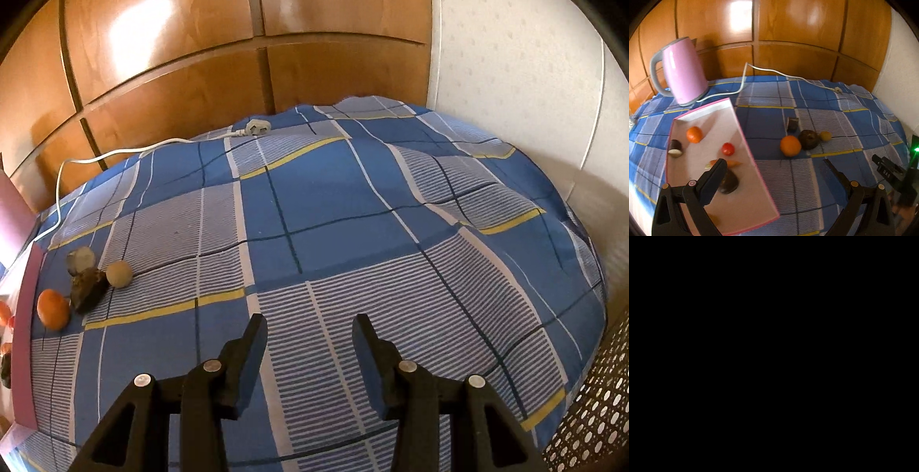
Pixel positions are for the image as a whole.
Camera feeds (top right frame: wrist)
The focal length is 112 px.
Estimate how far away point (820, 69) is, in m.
0.43
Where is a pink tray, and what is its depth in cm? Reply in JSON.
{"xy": [748, 175], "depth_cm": 17.4}
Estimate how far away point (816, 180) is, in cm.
17.6
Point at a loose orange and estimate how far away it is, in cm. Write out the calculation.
Pixel: (790, 145)
Edge pixels: (784, 137), (796, 155)
Size in the image = √((796 - 784)² + (155 - 137)²) = 22 px
Real size ≈ 4.0 cm
Depth = focal length · real size / size in the image = 112 · 4.0 / 22 = 20.4 cm
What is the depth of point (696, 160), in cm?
18.2
